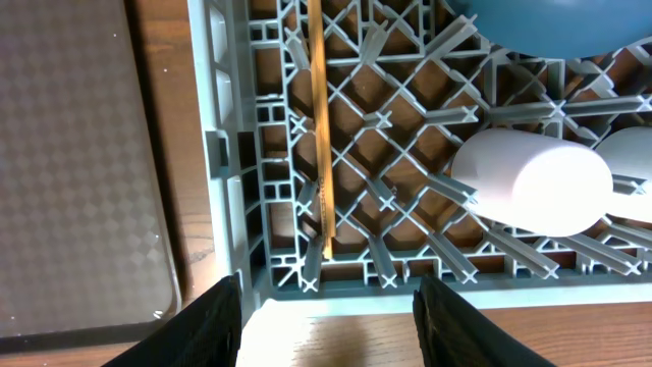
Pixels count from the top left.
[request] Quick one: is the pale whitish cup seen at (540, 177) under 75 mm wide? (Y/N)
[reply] Y
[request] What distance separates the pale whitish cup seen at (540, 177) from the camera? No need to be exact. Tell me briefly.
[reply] The pale whitish cup seen at (540, 177) sits about 191 mm away.
